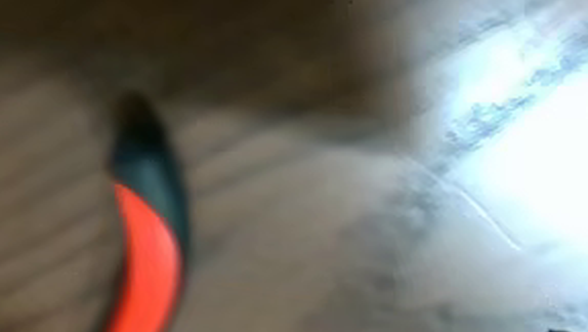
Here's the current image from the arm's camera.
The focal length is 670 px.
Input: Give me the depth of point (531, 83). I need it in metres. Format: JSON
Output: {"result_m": 0.125}
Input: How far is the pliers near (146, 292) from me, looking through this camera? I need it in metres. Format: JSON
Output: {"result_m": 0.131}
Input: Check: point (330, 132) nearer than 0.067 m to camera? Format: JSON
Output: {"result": false}
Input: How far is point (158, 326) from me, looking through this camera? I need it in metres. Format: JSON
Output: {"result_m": 0.136}
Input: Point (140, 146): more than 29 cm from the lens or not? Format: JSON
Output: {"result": false}
